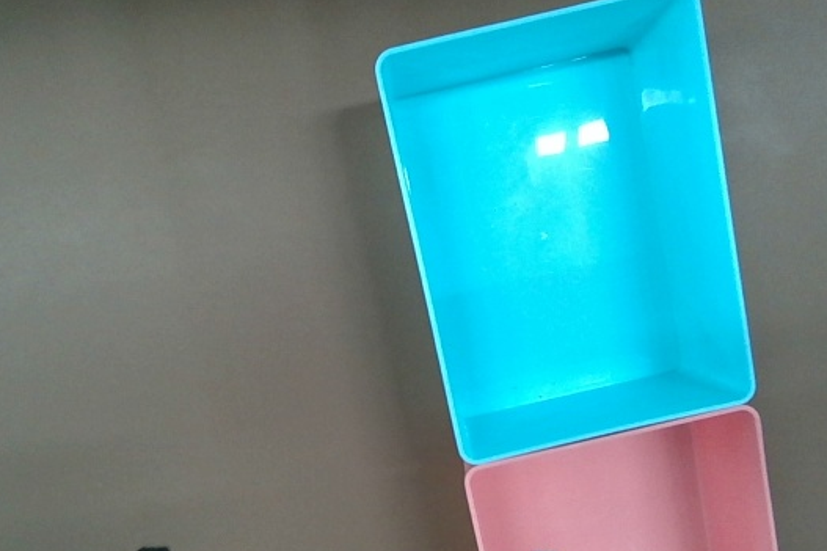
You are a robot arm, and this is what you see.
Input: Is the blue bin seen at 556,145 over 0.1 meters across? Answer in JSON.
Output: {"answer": true}
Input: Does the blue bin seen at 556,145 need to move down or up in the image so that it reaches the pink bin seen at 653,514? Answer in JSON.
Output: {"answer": "down"}
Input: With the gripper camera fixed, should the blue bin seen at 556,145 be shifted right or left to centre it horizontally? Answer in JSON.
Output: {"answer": "left"}
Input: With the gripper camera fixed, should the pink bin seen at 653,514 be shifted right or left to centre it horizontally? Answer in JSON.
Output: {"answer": "left"}
